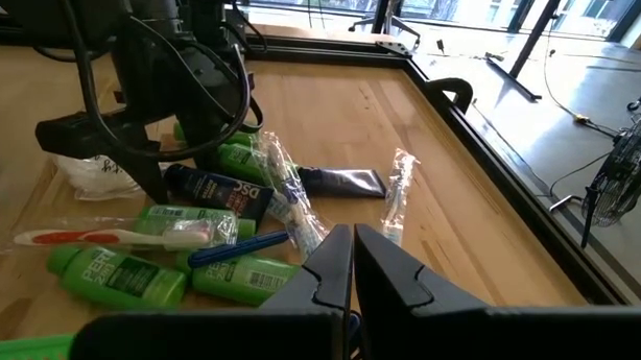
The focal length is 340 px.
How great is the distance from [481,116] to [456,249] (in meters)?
2.332

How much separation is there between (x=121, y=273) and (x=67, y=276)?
0.039m

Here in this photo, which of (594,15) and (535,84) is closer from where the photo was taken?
(535,84)

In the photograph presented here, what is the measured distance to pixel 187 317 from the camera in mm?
35

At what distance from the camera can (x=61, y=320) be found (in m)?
0.236

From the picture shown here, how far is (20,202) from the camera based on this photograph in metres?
0.302

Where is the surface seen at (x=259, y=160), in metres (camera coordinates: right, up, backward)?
(-0.063, 0.021, -0.349)

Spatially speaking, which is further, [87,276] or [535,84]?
[535,84]

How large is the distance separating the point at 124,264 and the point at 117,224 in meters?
0.069

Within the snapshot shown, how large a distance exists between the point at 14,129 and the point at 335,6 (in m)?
3.439

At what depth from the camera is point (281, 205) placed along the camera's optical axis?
1.034 ft

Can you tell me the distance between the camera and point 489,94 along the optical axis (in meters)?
2.666

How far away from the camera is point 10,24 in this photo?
0.517 m

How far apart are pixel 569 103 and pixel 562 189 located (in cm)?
130.7

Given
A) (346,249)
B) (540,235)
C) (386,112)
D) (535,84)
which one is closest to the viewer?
(346,249)

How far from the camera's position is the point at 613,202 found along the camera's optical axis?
1.469m

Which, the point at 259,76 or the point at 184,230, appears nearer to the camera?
the point at 184,230

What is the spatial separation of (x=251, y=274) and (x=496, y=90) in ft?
9.960

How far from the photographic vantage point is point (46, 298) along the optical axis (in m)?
0.245

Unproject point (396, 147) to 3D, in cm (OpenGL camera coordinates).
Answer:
(10.2, 4.4, -45.5)

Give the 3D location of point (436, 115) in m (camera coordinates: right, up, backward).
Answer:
(0.187, 0.104, -0.539)

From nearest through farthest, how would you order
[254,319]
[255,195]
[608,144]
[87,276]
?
[254,319], [87,276], [255,195], [608,144]

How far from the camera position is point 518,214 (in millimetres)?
389
